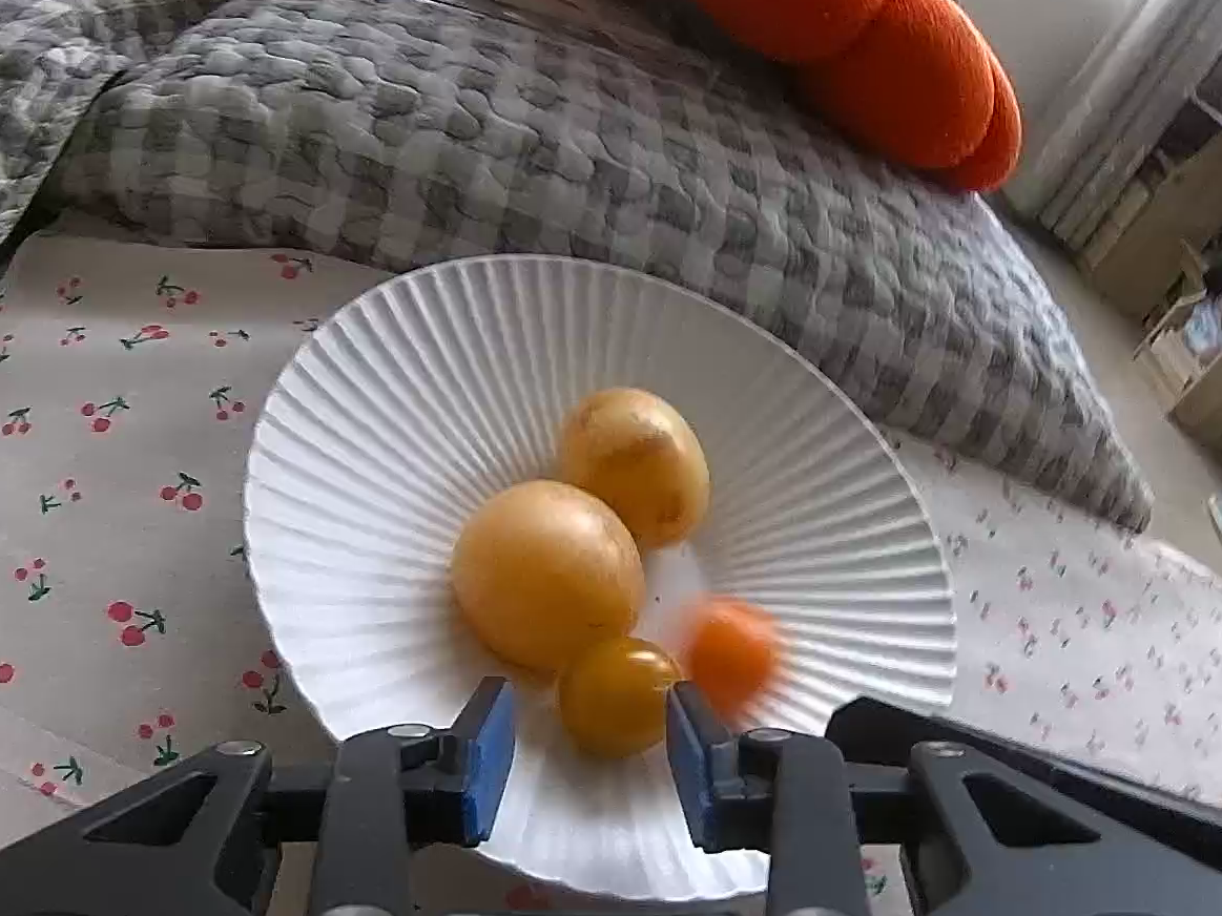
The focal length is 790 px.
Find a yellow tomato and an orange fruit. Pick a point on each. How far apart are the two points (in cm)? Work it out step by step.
Yellow tomato: pixel (615, 684), depth ≈ 17.3 cm
Orange fruit: pixel (731, 656), depth ≈ 18.8 cm
Offset across the image ≈ 2.9 cm
Depth offset = 18.8 − 17.3 = 1.5 cm
Straight-line distance = √(offset across the image² + depth offset²) = √(2.9² + 1.5²) = 3.3 cm
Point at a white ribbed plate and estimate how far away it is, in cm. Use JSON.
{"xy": [422, 400], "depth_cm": 22.7}
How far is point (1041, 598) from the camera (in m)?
0.323
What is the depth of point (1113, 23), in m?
1.509
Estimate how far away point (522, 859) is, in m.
0.145
